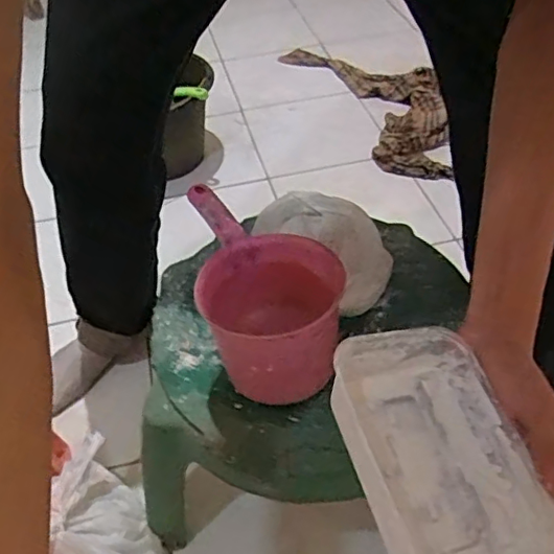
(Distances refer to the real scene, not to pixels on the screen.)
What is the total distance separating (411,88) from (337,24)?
1.665 ft

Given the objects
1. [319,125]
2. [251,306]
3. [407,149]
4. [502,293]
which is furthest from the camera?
[319,125]

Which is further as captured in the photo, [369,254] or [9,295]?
[369,254]

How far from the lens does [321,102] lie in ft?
5.015

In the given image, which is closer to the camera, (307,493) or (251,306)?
(307,493)

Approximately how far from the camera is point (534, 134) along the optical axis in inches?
16.88

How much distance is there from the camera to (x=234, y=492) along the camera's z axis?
0.794m

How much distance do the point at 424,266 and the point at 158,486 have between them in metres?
0.410

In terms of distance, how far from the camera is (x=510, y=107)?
0.438 metres

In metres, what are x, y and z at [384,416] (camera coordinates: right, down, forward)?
(0.077, 0.101, 0.423)

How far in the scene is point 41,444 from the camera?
269 mm

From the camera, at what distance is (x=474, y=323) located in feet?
1.447

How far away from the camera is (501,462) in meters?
0.401

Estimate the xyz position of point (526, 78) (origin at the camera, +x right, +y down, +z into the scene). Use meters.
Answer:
(0.182, -0.145, 0.429)

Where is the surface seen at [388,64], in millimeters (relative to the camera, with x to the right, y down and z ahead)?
(334, -639, 1761)

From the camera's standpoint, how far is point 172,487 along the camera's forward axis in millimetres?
661

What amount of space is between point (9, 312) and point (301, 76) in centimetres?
147.2

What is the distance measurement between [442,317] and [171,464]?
348 mm

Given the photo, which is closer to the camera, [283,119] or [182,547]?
[182,547]

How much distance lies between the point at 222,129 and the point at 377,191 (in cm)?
43.1

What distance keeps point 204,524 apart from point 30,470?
0.571 metres

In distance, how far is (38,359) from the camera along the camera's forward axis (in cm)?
27.5

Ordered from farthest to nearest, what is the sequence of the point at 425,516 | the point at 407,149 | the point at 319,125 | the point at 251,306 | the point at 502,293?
1. the point at 319,125
2. the point at 407,149
3. the point at 251,306
4. the point at 502,293
5. the point at 425,516
